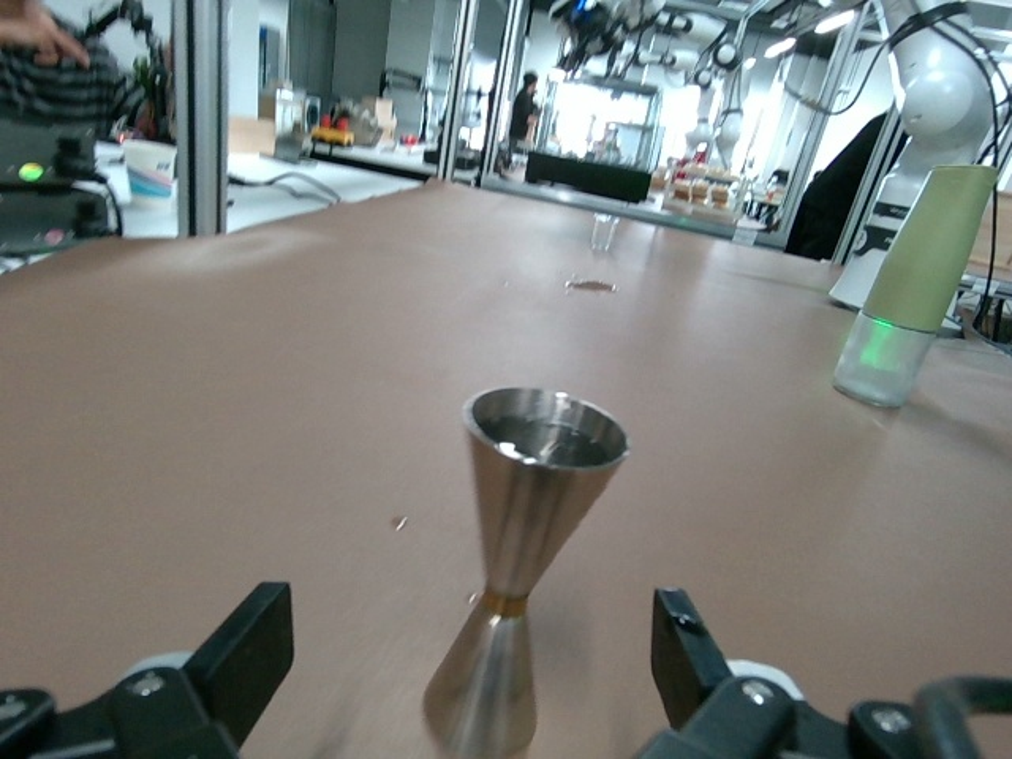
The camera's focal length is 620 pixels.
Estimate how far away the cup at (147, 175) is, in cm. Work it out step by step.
True size ≈ 8.9 cm
Opposite edges: (146, 204), (150, 141)
Size in pixels = √((150 − 146)² + (204 − 141)²) = 63 px
Distance = focal length × true size ÷ size in pixels = 620 × 8.9 ÷ 63 = 87.6 cm
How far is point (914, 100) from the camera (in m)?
0.952
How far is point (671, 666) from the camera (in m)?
0.130
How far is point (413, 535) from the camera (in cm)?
30.4
